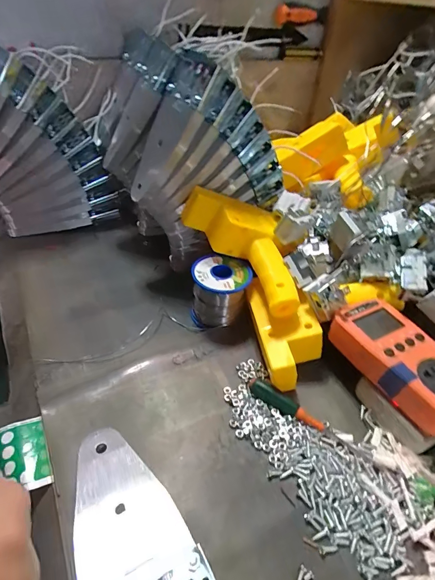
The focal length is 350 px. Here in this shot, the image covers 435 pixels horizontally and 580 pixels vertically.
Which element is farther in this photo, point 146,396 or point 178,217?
point 178,217

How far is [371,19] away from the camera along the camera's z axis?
56.8 cm

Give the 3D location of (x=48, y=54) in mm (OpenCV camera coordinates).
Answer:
(-196, -273, 410)

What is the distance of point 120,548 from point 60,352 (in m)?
0.192

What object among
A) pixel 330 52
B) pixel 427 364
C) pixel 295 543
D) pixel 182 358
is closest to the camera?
pixel 295 543

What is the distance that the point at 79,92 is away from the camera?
1.557 ft

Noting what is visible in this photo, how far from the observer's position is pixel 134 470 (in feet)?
0.896

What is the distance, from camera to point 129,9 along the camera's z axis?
1.468ft

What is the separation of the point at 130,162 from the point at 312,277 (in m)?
0.273

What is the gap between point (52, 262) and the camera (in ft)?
1.561

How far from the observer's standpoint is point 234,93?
35.0 cm

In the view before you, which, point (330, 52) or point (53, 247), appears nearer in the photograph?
point (53, 247)

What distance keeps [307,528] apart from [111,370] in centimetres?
21.3

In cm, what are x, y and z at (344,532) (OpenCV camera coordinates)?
(9.3, 17.7, 25.9)

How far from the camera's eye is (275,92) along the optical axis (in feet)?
2.073

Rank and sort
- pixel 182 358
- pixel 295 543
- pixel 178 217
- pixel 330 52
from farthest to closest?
pixel 330 52
pixel 178 217
pixel 182 358
pixel 295 543

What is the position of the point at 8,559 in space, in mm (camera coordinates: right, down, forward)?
(-90, 116, 153)

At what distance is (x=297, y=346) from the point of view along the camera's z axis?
0.347 metres

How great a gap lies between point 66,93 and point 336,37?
43.8cm

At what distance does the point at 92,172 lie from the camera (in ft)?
1.580

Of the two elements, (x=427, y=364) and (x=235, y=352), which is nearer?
(x=427, y=364)

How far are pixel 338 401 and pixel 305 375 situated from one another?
40mm

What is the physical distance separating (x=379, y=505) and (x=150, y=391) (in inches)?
8.18
